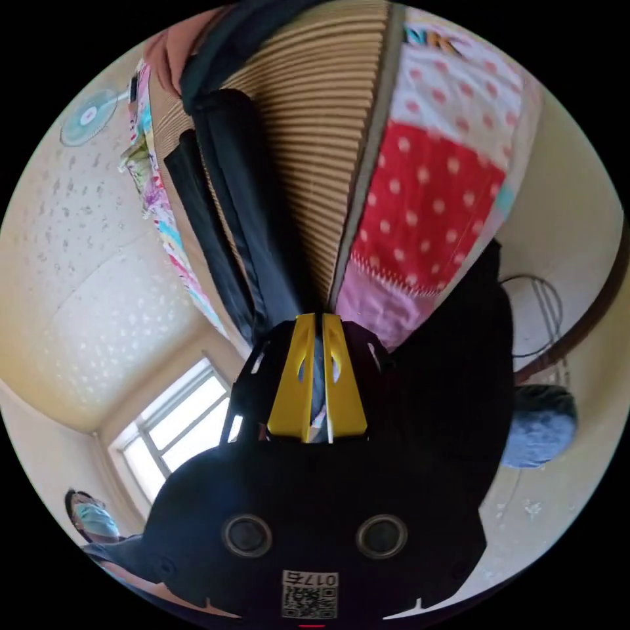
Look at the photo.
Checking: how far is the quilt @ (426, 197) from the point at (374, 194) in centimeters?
3.3 cm
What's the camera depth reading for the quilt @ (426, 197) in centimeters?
7.7 cm
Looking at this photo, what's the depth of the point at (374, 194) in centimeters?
9.6 cm
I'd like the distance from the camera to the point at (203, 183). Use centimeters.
19.4 cm
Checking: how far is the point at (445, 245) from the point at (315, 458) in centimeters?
13.0 cm
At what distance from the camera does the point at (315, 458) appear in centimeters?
4.5 cm
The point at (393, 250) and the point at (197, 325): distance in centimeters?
201.0 cm
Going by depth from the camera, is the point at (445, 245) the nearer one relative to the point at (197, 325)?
Yes
